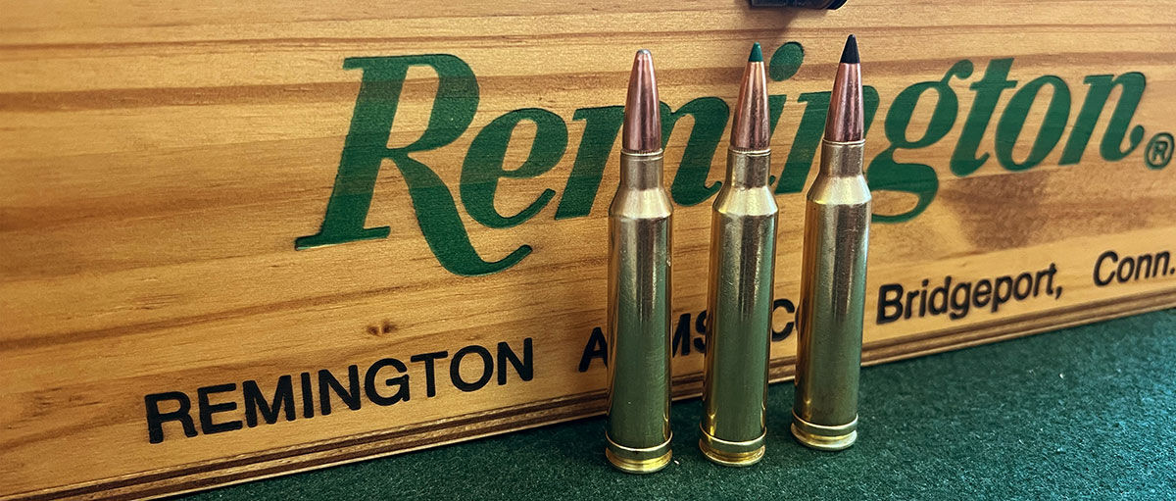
Q1. Tell me the width of the cartridge with green polymer tip at (x=741, y=287) in the real world. In centimeters, please.
A1. Maybe 1.2 centimeters.

Q2. I'm curious how wide the cartridge with copper bullet tip at (x=640, y=289) is. In centimeters, please.
A2. Somewhere near 1.2 centimeters.

Q3. I'd like the distance from the camera to the cartridge with copper bullet tip at (x=640, y=289). In centimeters, please.
A3. Estimated at 24.7 centimeters.

Q4. longest dimension the cartridge with copper bullet tip at (x=640, y=289)
In centimeters, please.
A4. Around 8.2 centimeters long.

Q5. What's the overall length of the cartridge with green polymer tip at (x=741, y=287), in centimeters?
A5. 8.4 centimeters or so.

Q6. How long is the cartridge case rim at (x=733, y=449) please, in centimeters?
A6. 1.4 centimeters.

